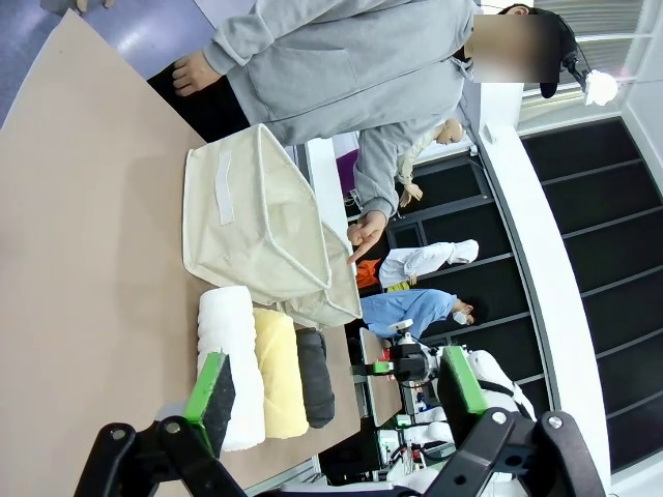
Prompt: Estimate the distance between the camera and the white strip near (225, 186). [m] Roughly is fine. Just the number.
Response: 0.5

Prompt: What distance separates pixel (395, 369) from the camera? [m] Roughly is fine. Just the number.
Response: 0.9

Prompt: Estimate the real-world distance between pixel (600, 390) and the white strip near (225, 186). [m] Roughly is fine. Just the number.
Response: 3.9

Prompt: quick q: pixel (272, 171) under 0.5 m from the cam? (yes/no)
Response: No

